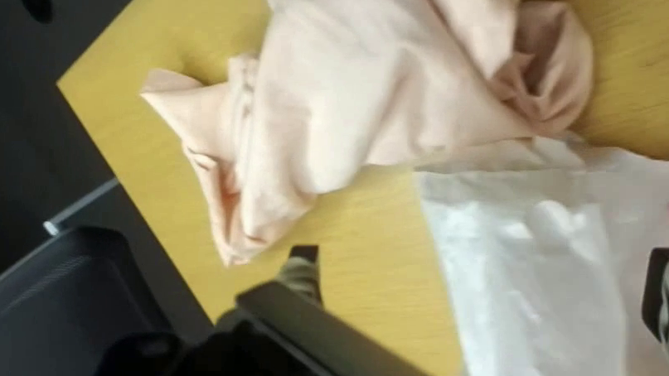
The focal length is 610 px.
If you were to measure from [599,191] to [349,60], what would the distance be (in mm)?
151

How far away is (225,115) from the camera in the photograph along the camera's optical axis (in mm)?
447

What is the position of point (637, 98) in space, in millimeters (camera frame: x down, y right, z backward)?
(-44, 150, -292)

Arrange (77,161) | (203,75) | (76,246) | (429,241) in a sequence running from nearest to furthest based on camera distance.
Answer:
1. (429,241)
2. (203,75)
3. (76,246)
4. (77,161)

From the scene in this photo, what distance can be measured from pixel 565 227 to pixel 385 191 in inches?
7.35

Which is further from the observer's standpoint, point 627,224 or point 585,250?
point 627,224

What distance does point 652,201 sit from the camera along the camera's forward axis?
311mm

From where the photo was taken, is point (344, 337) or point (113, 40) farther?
point (113, 40)

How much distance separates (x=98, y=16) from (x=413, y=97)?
6.960ft

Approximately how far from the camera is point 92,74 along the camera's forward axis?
56.8cm

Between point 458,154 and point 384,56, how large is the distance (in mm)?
85

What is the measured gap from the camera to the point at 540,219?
24.7cm

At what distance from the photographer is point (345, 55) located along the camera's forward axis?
1.014ft

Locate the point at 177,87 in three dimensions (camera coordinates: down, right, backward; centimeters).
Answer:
(-7.6, -11.8, -46.8)

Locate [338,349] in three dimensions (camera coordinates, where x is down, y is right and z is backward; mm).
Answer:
(27, 1, -100)

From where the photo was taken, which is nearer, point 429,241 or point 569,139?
point 569,139

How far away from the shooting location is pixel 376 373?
92 millimetres

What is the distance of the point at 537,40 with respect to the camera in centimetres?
30.0

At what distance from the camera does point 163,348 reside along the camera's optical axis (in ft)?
0.344

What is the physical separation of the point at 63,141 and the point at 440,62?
2.770 meters

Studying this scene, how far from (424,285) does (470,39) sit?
0.217 m

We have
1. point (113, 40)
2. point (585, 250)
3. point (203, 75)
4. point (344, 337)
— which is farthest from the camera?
point (113, 40)

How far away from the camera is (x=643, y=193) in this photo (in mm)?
311
